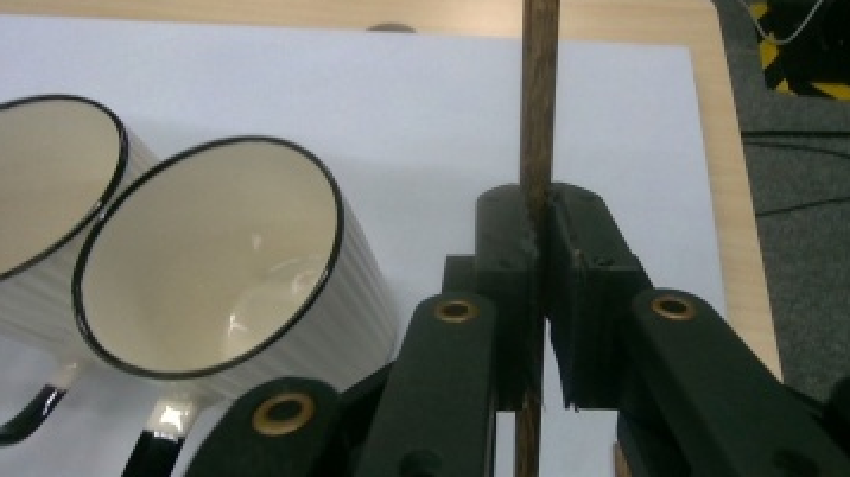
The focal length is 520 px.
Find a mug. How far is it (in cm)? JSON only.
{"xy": [65, 150], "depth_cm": 21.9}
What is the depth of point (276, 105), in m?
0.33
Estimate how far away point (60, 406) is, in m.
0.23
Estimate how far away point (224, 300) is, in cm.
22.4
